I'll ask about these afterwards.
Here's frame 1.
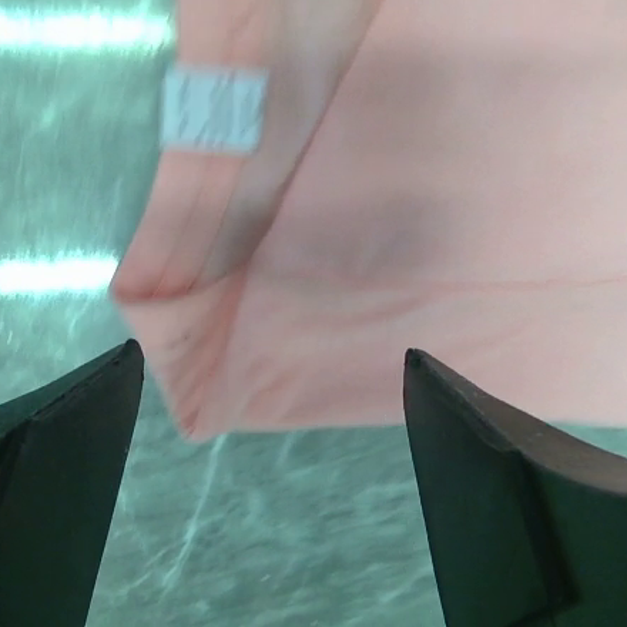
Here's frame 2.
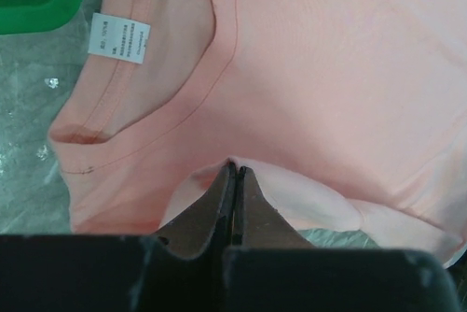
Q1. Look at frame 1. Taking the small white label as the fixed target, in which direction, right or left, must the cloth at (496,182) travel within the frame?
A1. Left

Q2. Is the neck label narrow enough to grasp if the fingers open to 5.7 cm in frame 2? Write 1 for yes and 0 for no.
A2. 1

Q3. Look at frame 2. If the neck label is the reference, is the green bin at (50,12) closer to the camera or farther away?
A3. Closer

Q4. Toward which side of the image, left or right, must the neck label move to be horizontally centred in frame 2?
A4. Right

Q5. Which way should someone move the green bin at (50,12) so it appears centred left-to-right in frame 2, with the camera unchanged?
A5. Right

